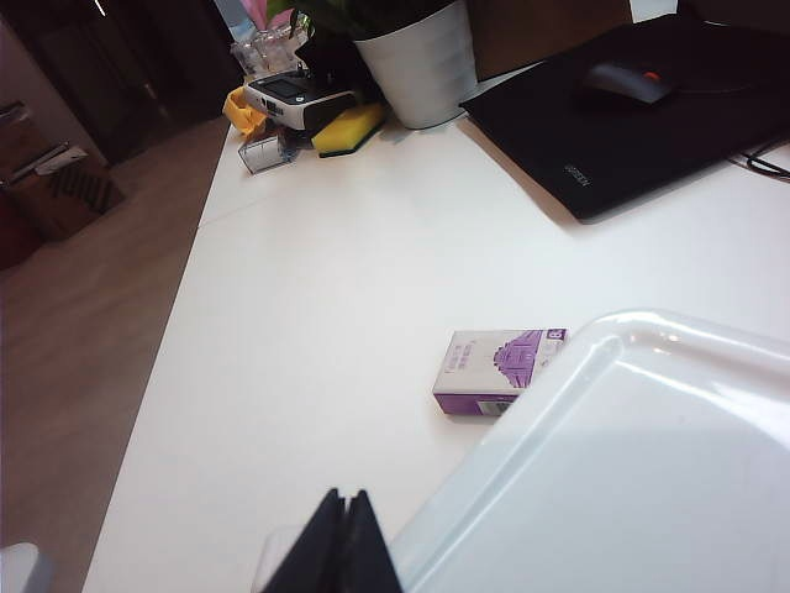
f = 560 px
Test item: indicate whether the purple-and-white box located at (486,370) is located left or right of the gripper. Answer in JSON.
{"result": "right"}

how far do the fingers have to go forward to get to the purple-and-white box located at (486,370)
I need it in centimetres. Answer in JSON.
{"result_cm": 20.3}

